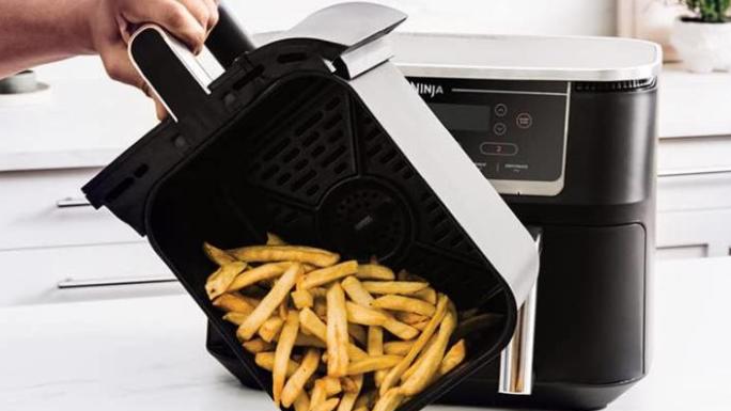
the air fryer basket at (298, 193)_width	0.2 meters
the black air fryer at (559, 192) distance from lens	2.1 meters
further back: the white plant pot at (715, 43) or the air fryer basket at (298, 193)	The white plant pot
